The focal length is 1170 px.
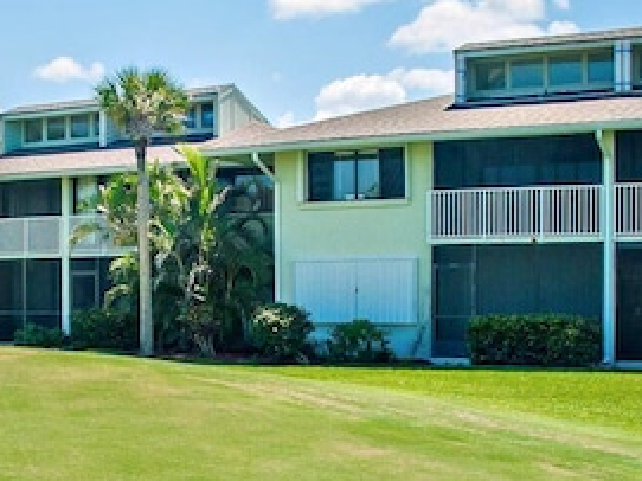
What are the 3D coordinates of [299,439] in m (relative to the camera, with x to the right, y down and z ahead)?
(-0.23, 2.21, 12.98)

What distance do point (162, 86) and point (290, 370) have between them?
879cm

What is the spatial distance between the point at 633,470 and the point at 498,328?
1468 centimetres

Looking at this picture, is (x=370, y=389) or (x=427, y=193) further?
(x=427, y=193)

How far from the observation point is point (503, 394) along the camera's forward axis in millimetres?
21146

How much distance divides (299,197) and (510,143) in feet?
17.6

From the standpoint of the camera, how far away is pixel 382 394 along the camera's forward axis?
18.5 m

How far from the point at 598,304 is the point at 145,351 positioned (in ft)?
36.3

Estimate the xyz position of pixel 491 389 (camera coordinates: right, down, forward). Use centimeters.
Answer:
(307, 273, 2183)

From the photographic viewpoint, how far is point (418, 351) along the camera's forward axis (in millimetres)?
29278

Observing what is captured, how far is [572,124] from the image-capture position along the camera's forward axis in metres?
27.8

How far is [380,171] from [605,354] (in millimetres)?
7244

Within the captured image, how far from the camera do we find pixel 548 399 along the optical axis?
2063 centimetres

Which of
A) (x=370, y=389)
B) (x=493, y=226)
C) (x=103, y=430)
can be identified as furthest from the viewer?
(x=493, y=226)

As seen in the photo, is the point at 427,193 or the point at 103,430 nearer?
the point at 103,430

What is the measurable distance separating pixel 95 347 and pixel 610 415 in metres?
16.4

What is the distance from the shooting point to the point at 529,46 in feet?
106

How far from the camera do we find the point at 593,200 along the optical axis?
93.9ft

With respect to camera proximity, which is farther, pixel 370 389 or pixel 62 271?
pixel 62 271

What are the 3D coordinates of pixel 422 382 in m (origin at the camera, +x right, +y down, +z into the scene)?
(1.92, 2.72, 22.70)

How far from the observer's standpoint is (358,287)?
29813 mm

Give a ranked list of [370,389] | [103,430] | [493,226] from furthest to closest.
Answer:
1. [493,226]
2. [370,389]
3. [103,430]

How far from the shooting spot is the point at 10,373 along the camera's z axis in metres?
16.6
